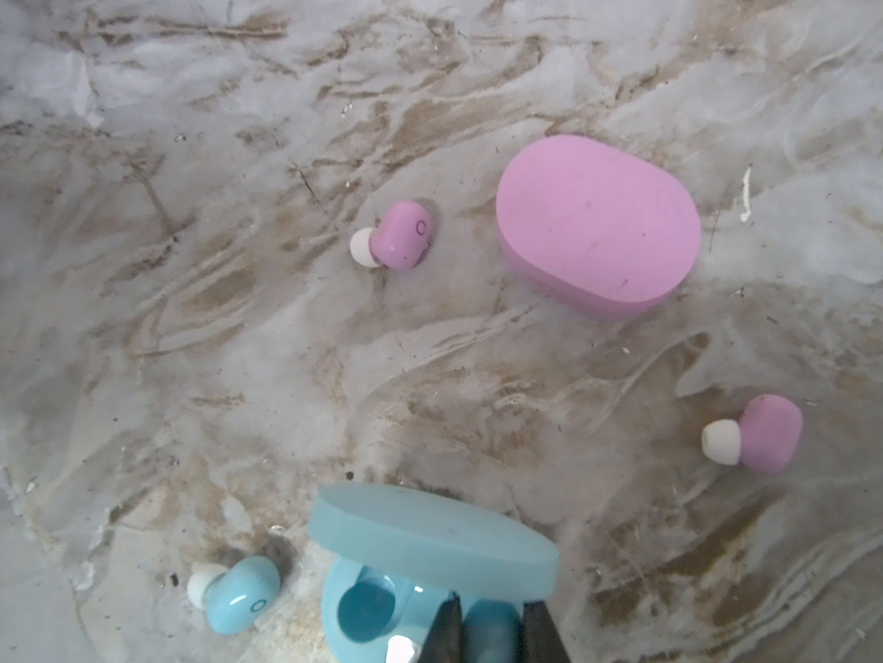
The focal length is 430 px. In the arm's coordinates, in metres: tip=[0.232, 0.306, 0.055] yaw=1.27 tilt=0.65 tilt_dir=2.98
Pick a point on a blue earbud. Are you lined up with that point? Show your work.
Blue earbud: at (490, 660)
Where the gripper would land, going straight down: (486, 622)
Offset right in the image: about 0.002 m
Offset up in the image: about -0.003 m
Image right, in the arm's axes = (cos(yaw), sin(yaw)) = (cos(1.27), sin(1.27)) = (0.296, 0.955)
Image up, in the arm's axes = (-sin(yaw), cos(yaw)) = (-0.955, 0.296)
Move = offset right * image right + offset up * image up = 0.002 * (0.296, 0.955) + (-0.003) * (-0.955, 0.296) = (0.003, 0.001) m
Goal = tip + move = (0.232, 0.306) + (0.003, 0.001) = (0.235, 0.307) m
Length of the move = sqrt(0.003^2 + 0.001^2) = 0.003 m
Lined up (within 0.02 m)? 0.003 < 0.02, so yes
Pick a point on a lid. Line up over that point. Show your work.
Lid: at (433, 542)
Where the gripper would land, going straight down: (486, 622)
Offset right in the image: about -0.009 m
Offset up in the image: about 0.018 m
Image right, in the arm's axes = (cos(yaw), sin(yaw)) = (cos(1.27), sin(1.27)) = (0.296, 0.955)
Image up, in the arm's axes = (-sin(yaw), cos(yaw)) = (-0.955, 0.296)
Move = offset right * image right + offset up * image up = -0.009 * (0.296, 0.955) + 0.018 * (-0.955, 0.296) = (-0.020, -0.003) m
Goal = tip + move = (0.232, 0.306) + (-0.020, -0.003) = (0.212, 0.303) m
Length of the move = sqrt((-0.020)^2 + (-0.003)^2) = 0.02022 m
Already lined up (within 0.02 m)? 0.02022 >= 0.02, so no
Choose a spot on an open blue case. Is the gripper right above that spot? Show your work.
Open blue case: at (347, 660)
Where the gripper would land, going straight down: (486, 622)
Offset right in the image: about -0.040 m
Offset up in the image: about -0.017 m
Image right, in the arm's axes = (cos(yaw), sin(yaw)) = (cos(1.27), sin(1.27)) = (0.296, 0.955)
Image up, in the arm's axes = (-sin(yaw), cos(yaw)) = (-0.955, 0.296)
Move = offset right * image right + offset up * image up = -0.040 * (0.296, 0.955) + (-0.017) * (-0.955, 0.296) = (0.004, -0.043) m
Goal = tip + move = (0.232, 0.306) + (0.004, -0.043) = (0.236, 0.263) m
Length of the move = sqrt(0.004^2 + (-0.043)^2) = 0.043 m
Lined up (within 0.02 m)? 0.043 >= 0.02, so no
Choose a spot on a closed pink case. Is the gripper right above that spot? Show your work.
Closed pink case: at (599, 224)
Where the gripper would land, going straight down: (486, 622)
Offset right in the image: about 0.030 m
Offset up in the image: about 0.092 m
Image right, in the arm's axes = (cos(yaw), sin(yaw)) = (cos(1.27), sin(1.27)) = (0.296, 0.955)
Image up, in the arm's axes = (-sin(yaw), cos(yaw)) = (-0.955, 0.296)
Move = offset right * image right + offset up * image up = 0.030 * (0.296, 0.955) + 0.092 * (-0.955, 0.296) = (-0.079, 0.056) m
Goal = tip + move = (0.232, 0.306) + (-0.079, 0.056) = (0.153, 0.362) m
Length of the move = sqrt((-0.079)^2 + 0.056^2) = 0.097 m
Lined up (within 0.02 m)? 0.097 >= 0.02, so no
